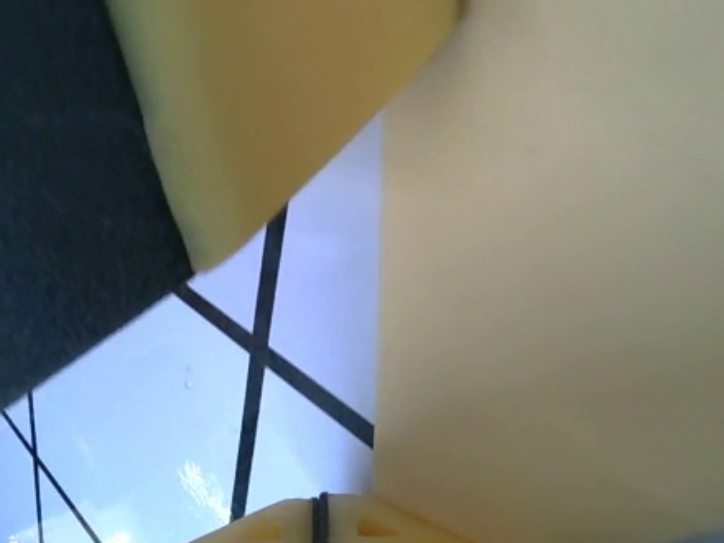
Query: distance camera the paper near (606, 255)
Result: 2.5 inches.
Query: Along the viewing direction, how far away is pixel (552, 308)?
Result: 2.7 inches.
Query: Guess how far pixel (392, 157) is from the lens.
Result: 3.1 inches.
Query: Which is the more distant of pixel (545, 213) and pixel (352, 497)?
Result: Pixel (352, 497).
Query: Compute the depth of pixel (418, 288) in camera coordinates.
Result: 3.2 inches.
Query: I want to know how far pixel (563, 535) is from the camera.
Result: 2.9 inches.
